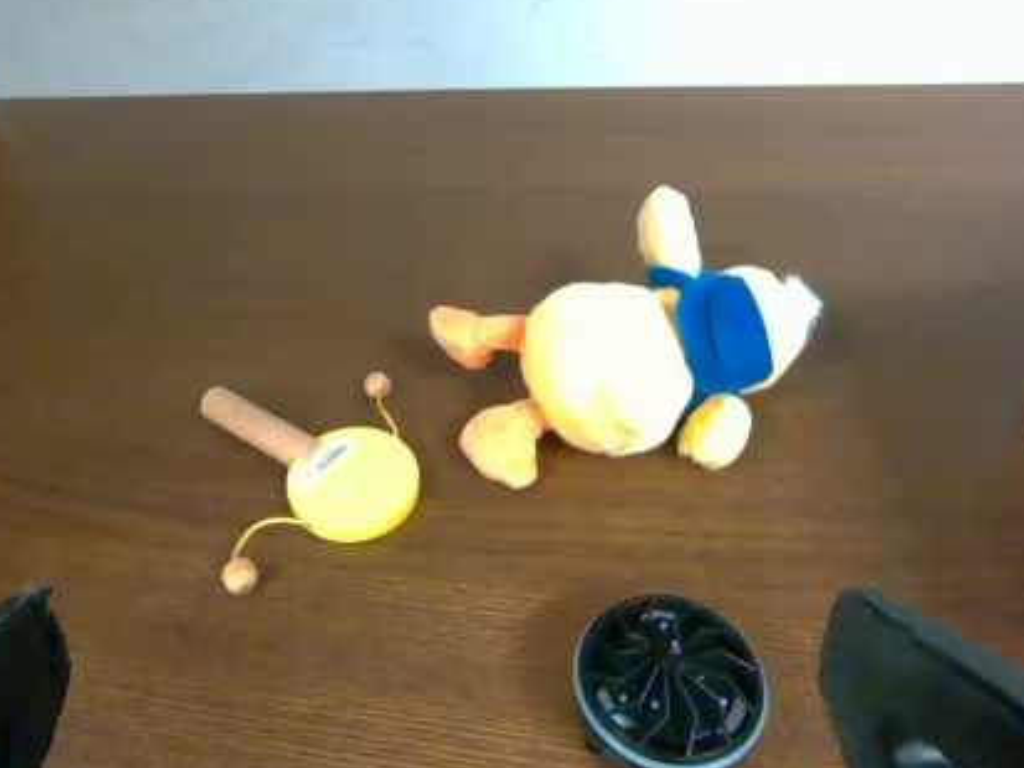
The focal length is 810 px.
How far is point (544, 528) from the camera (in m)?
0.293
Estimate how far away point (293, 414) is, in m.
0.352
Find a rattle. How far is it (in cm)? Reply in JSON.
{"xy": [350, 469], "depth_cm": 30.8}
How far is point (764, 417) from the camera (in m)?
0.326
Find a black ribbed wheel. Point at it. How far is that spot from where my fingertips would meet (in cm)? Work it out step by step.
Where the fingertips would meet: at (442, 636), depth ≈ 9.5 cm
Black ribbed wheel: at (670, 680), depth ≈ 21.9 cm
Forward = object depth - fingertip depth = 21.9 - 9.5 = 12.4 cm
Right of the fingertips ≈ 6.1 cm
Down from the fingertips ≈ 5.6 cm
Distance = √(forward² + right² + down²) = √(12.4² + 6.1² + 5.6²) = 14.9 cm
